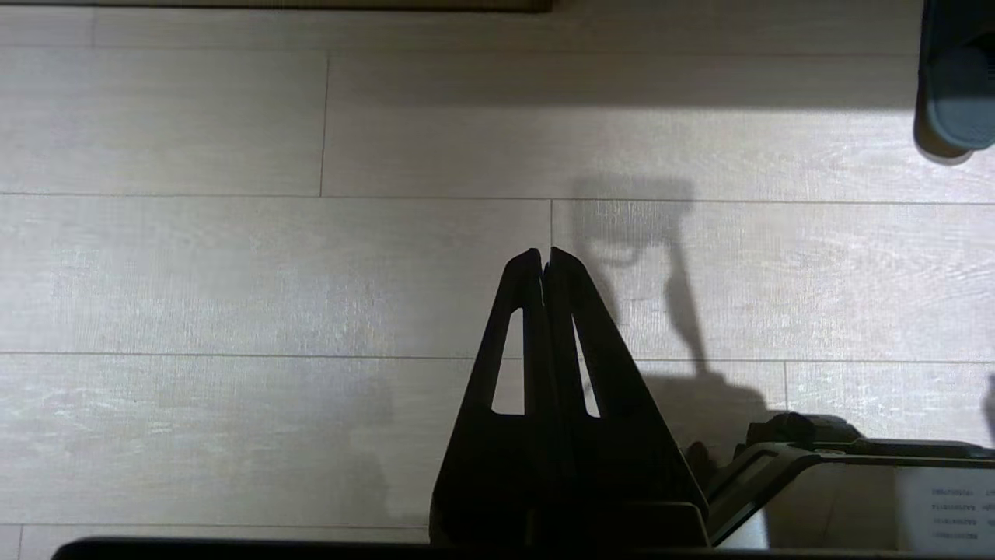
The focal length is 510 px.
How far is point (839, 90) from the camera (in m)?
0.64
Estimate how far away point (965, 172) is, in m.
0.62
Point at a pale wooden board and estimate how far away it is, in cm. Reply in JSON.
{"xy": [129, 121], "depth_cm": 63.8}
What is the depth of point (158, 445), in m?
0.60
